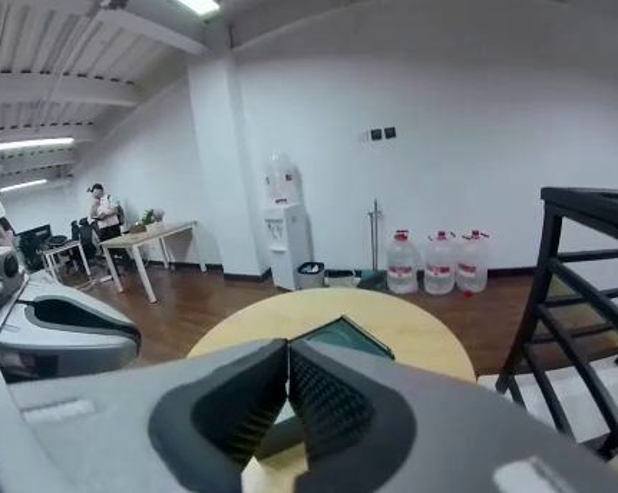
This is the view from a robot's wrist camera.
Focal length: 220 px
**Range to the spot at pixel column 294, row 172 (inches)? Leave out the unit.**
73.4

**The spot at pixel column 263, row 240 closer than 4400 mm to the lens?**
yes

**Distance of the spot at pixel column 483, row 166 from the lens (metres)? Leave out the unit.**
1.393

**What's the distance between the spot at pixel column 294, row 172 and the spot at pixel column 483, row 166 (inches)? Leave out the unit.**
61.1

